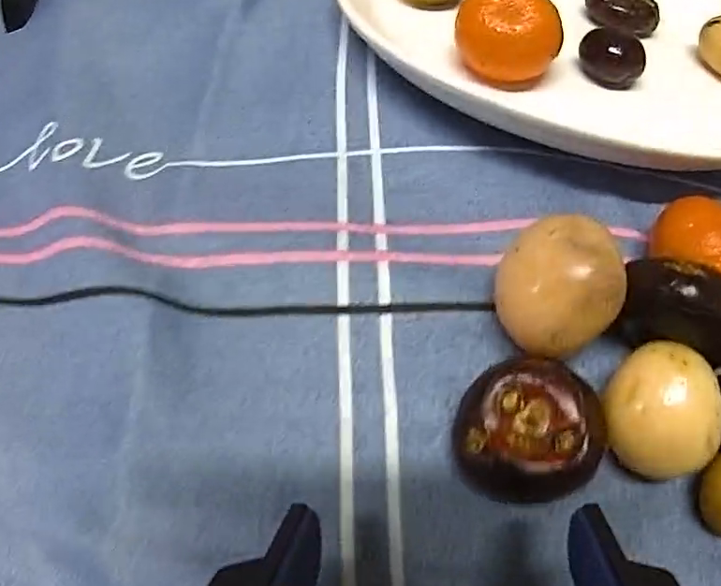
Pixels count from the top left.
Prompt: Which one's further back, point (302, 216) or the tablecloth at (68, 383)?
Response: point (302, 216)

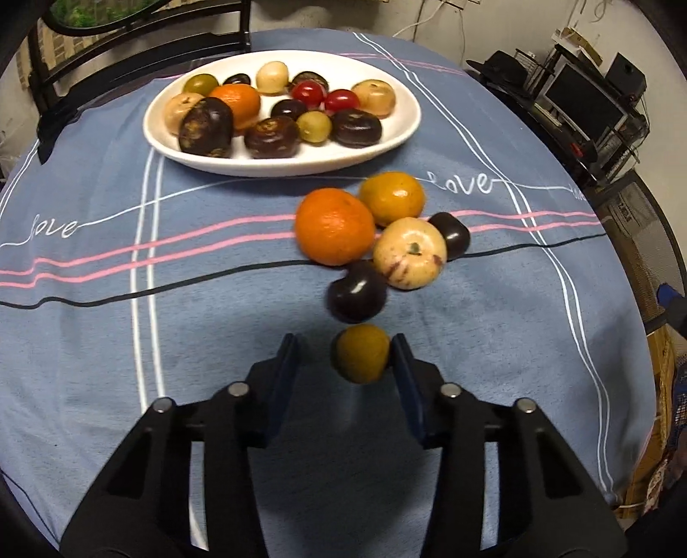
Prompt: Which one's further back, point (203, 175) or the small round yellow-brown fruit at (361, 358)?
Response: point (203, 175)

